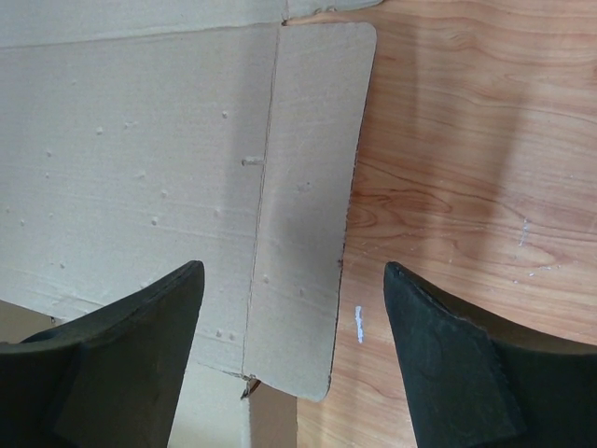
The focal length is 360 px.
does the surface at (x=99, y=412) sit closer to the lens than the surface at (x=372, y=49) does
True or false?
true
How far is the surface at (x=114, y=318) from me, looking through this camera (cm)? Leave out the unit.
8.8
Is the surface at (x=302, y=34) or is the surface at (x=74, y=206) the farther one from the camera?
surface at (x=74, y=206)
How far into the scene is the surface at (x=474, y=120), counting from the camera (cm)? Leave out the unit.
16.2
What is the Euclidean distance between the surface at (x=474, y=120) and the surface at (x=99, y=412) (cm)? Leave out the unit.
17.2
